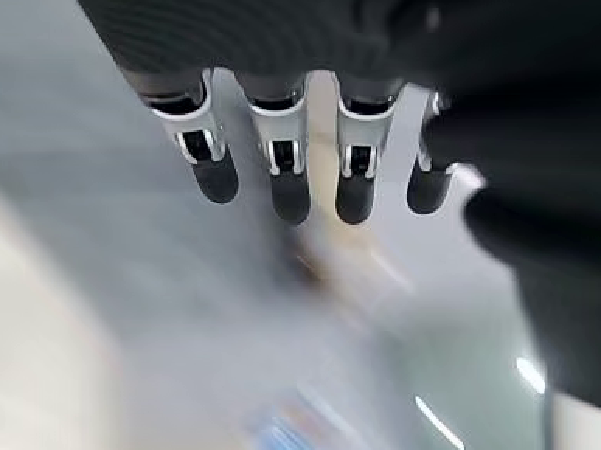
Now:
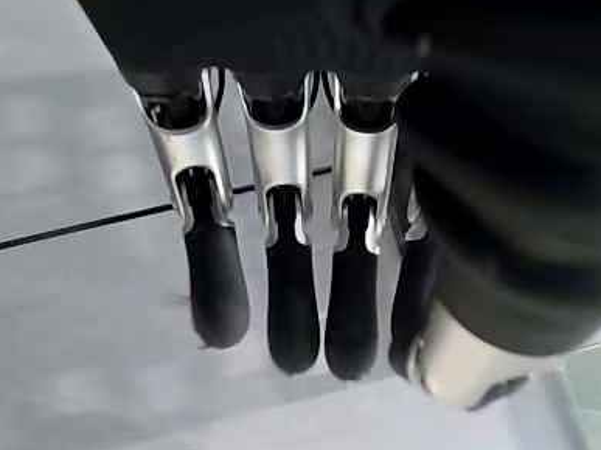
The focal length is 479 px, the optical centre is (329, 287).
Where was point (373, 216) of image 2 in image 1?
on the gripper
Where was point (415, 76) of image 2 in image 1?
on the gripper
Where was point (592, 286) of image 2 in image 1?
on the gripper
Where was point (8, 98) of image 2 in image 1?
out of view
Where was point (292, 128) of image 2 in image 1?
on the gripper
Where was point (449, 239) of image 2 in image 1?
on the gripper
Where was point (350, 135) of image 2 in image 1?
on the gripper
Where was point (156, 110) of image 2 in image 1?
on the gripper
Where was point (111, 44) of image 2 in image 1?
on the gripper
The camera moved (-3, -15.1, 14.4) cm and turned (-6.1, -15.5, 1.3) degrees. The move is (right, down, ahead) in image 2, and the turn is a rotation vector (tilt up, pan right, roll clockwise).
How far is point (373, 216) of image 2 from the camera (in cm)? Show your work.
In image 1: it moves with the camera, so can't triangulate
Depth by eye: about 13.4 cm
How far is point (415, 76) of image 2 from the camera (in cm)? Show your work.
In image 1: it moves with the camera, so can't triangulate
Depth by eye: about 7.3 cm
